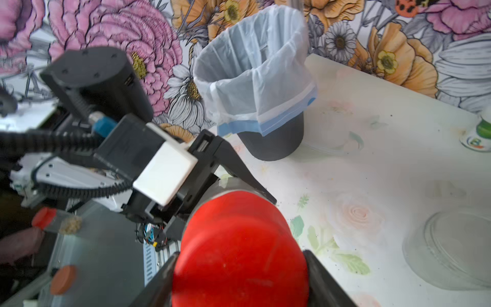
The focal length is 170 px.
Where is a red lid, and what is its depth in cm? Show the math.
Location: (241, 264)
Opposite edges: (181, 249), (300, 249)
Span in the image = 300 - 181 = 119 px
True span ≈ 5.2 cm
Depth = focal length * true span / span in the image = 170 * 5.2 / 119 = 7.4 cm
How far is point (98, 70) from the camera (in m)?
0.136
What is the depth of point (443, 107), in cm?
39.6
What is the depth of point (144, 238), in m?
0.523
